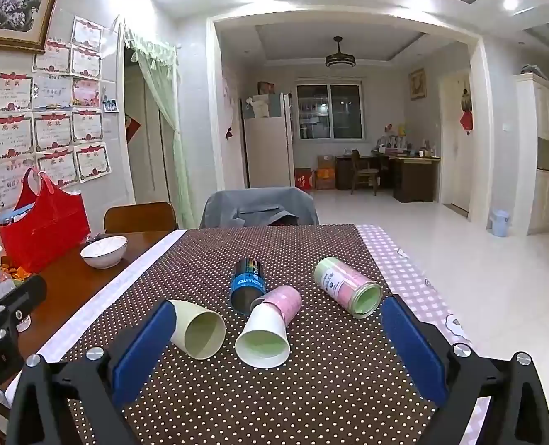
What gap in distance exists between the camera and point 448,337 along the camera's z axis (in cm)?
30.1

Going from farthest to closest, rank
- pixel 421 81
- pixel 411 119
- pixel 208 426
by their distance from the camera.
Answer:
pixel 411 119 > pixel 421 81 > pixel 208 426

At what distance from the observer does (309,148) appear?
456.6 centimetres

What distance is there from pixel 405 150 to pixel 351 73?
1787mm

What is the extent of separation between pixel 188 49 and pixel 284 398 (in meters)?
2.898

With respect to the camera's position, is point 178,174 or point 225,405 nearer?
point 225,405

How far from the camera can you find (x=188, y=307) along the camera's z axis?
0.341 m

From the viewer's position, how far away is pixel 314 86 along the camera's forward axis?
424.1 cm

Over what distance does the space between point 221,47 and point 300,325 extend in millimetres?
3243

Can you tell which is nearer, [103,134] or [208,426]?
[208,426]

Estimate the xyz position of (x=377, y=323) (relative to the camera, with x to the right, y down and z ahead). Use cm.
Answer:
(16.6, 16.3, 36.9)

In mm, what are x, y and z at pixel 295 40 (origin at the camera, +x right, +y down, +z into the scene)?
(290, -2679, 3069)

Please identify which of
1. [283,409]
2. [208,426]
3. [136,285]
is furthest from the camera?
[136,285]

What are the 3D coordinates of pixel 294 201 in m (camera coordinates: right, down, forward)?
(0.085, -0.092, 1.103)

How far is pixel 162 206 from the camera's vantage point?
3.469 ft

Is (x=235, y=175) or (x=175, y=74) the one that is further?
(x=235, y=175)

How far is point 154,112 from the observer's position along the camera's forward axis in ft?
7.075

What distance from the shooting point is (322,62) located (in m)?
3.996

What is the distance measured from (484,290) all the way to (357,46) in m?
3.737

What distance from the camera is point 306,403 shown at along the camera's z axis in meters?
0.248

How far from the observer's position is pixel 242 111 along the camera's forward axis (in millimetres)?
3788

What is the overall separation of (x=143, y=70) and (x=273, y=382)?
2293mm

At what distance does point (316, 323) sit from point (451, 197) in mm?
4085
